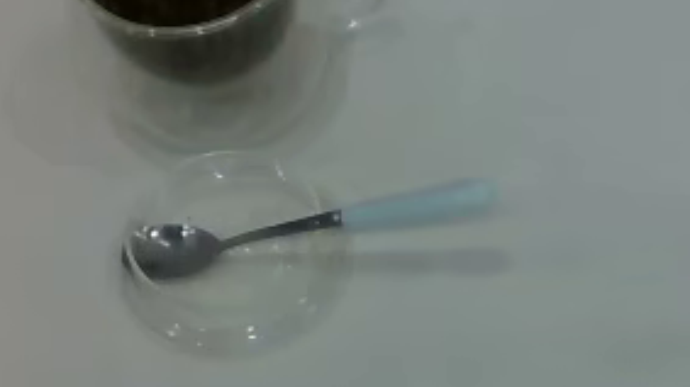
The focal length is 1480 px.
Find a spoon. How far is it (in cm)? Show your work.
Location: (171, 249)
Opposite edges: (122, 257), (494, 204)
Size in the image = sqrt((494 - 122)^2 + (257 - 204)^2) = 376 px
Actual size: about 14.4 cm
Distance from the camera = focal length * actual size / size in the image = 1480 * 14.4 / 376 = 56.7 cm
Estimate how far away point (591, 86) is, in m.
0.613
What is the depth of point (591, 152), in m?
0.595
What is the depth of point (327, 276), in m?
0.566
